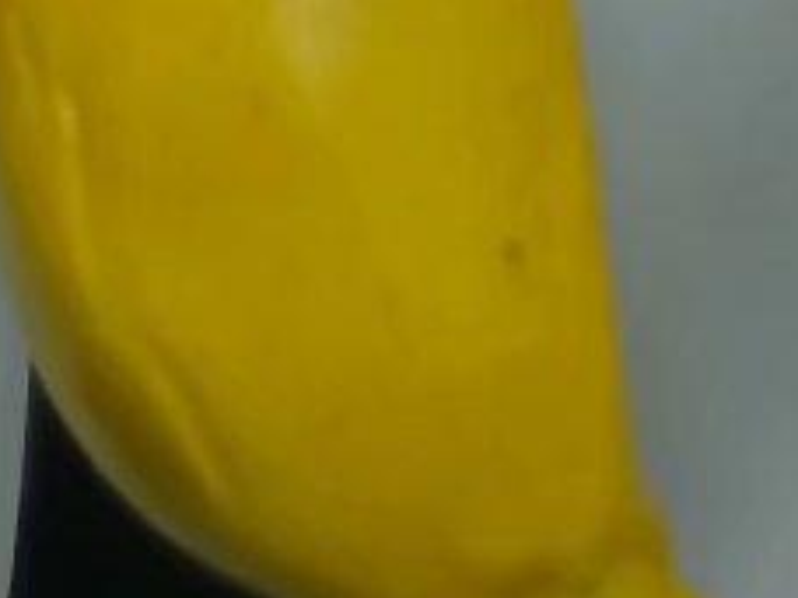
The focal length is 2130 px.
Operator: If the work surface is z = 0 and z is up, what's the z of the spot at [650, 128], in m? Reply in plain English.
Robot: Its height is 0.000 m.
